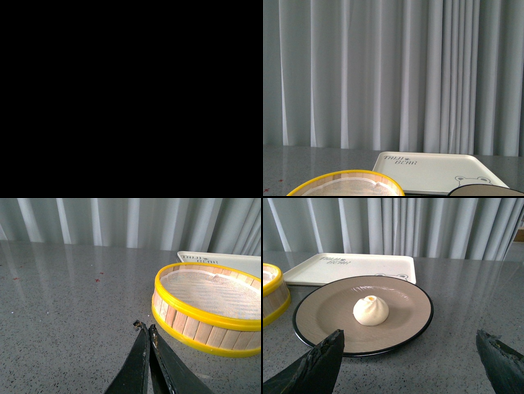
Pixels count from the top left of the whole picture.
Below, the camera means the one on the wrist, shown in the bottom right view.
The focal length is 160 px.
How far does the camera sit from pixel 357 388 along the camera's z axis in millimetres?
198

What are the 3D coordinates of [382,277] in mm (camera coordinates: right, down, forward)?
(-26, -45, 364)

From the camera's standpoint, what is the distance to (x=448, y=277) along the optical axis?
0.51 meters

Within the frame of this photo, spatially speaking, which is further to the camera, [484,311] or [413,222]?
[413,222]

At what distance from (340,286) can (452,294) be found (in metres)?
0.27

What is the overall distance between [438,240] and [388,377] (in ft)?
1.94

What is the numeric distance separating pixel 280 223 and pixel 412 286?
2.131ft

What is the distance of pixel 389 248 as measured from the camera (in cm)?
68.7

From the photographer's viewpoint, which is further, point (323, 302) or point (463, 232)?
point (463, 232)

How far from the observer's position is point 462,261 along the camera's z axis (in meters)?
0.66

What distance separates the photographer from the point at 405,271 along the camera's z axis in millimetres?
533

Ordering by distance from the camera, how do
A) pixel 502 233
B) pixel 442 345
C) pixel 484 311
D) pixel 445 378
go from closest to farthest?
pixel 445 378, pixel 442 345, pixel 484 311, pixel 502 233

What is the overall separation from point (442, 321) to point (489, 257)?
0.53m

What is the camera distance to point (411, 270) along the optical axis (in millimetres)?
535

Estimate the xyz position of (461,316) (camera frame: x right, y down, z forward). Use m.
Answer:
(0.138, 0.038, 0.330)

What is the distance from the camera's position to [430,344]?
262 mm

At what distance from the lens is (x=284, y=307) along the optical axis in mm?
335
